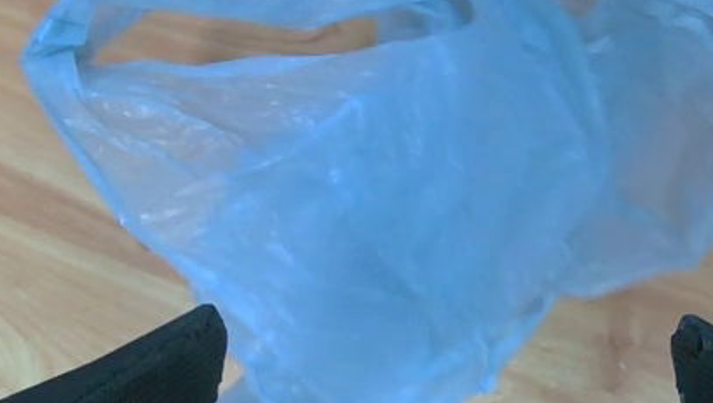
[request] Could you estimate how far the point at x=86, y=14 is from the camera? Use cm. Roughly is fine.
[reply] Maybe 23 cm.
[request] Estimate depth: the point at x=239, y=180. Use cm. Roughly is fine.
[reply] I'd say 22 cm.
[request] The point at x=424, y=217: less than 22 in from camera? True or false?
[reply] true
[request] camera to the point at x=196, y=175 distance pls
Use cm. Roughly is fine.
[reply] Roughly 22 cm.
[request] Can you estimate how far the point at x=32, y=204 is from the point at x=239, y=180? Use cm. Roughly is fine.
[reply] Estimated: 16 cm.
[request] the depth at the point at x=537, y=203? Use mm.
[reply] 219 mm, roughly.
